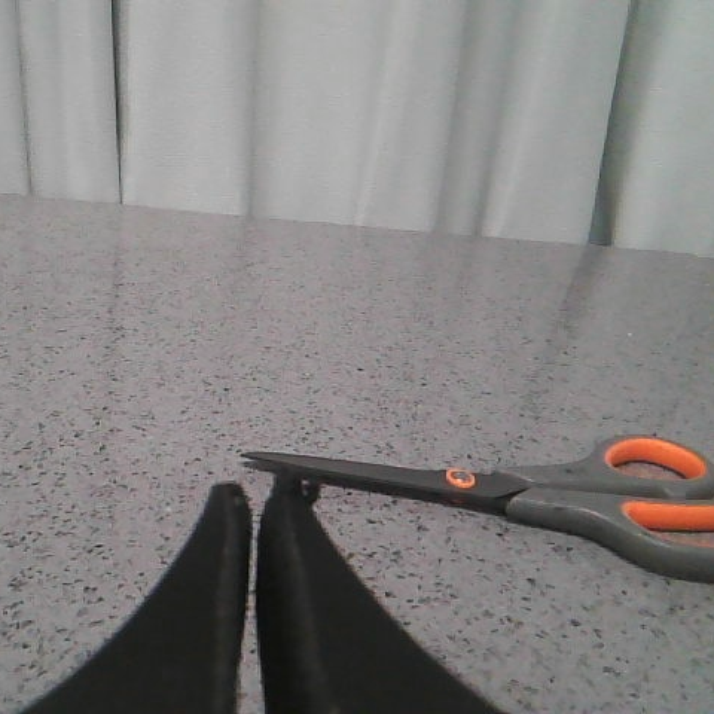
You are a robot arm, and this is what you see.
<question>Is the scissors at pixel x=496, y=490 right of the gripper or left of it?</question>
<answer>right</answer>
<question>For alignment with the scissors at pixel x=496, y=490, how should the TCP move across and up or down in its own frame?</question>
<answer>right 9.0 cm; down 7.9 cm</answer>
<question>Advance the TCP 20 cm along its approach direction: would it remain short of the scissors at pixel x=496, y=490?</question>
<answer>no</answer>
